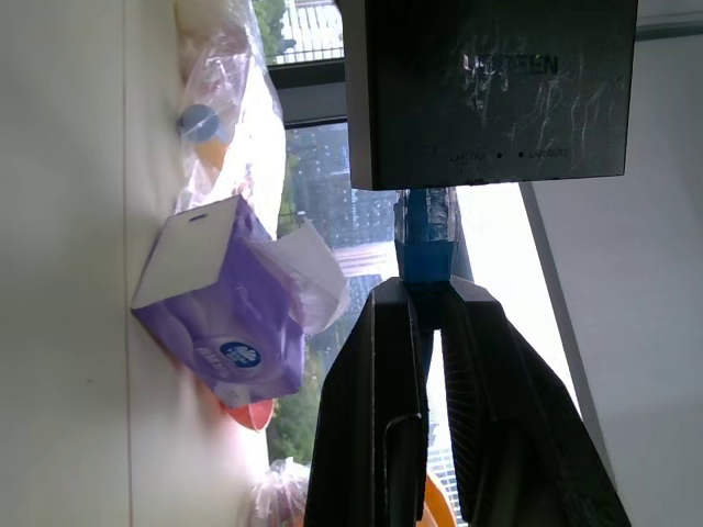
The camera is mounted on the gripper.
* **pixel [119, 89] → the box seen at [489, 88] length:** 25 cm
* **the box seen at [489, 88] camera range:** 7 cm
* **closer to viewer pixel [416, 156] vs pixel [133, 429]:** pixel [416, 156]
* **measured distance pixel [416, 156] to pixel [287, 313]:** 23 cm
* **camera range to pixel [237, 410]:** 36 cm
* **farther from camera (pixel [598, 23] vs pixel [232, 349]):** pixel [232, 349]
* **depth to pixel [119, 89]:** 25 cm
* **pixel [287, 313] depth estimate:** 29 cm
